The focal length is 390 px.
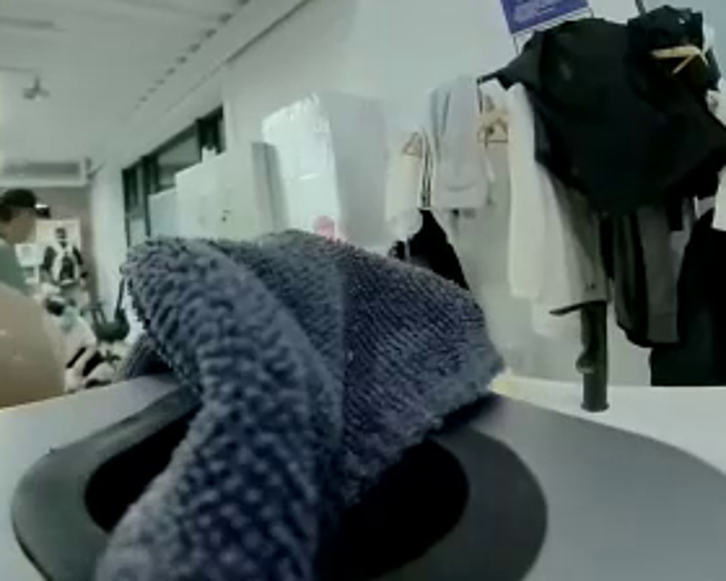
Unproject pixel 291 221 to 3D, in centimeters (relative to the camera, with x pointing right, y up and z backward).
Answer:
(-30.9, 29.5, -169.5)

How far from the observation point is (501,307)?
1534 mm

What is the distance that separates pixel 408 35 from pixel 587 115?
0.991m

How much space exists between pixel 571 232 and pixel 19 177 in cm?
577.6

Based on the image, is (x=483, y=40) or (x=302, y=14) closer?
(x=483, y=40)

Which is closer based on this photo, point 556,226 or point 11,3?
point 556,226

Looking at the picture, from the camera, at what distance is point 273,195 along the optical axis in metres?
1.736

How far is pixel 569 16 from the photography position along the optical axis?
1.071 metres

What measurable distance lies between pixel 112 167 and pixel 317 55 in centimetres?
397.7

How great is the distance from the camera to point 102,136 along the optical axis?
3.789 m

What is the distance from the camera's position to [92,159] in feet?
14.361

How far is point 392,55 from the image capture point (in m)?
1.551

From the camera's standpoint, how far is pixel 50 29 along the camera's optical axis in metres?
1.633

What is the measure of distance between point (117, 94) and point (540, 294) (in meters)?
3.729

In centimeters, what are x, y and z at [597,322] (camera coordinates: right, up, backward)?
(36.2, -6.4, -60.4)

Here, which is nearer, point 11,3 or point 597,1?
point 597,1

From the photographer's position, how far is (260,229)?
5.590 feet
